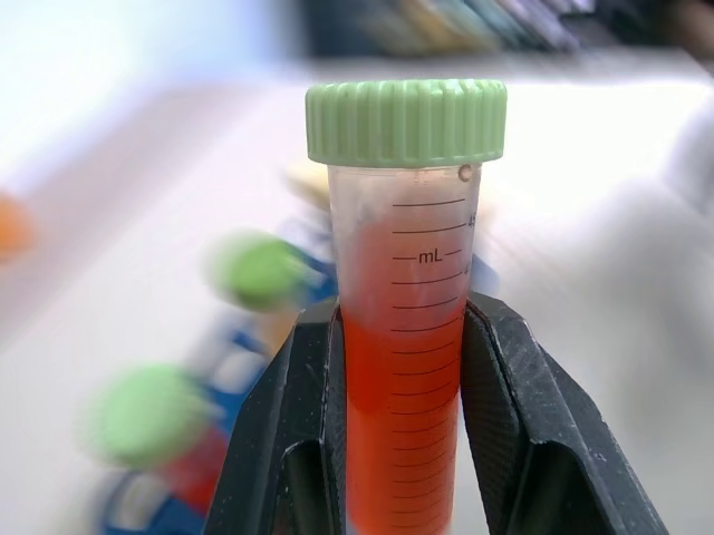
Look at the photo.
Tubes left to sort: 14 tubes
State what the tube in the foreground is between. The two black gripper fingers
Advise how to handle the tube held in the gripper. Keep it upright and grip it firmly but gently so the liquid stays settled and the plastic isn't crushed.
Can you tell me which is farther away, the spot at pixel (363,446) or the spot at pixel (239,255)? spot at pixel (239,255)
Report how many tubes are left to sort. There are 14 tubes left to sort.
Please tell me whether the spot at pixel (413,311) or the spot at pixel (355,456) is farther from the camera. spot at pixel (355,456)
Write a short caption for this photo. Gripper holding a capped tube of red liquid
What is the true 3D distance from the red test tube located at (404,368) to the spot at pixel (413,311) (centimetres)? 1.2
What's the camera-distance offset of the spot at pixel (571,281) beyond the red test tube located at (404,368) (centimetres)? 21.4
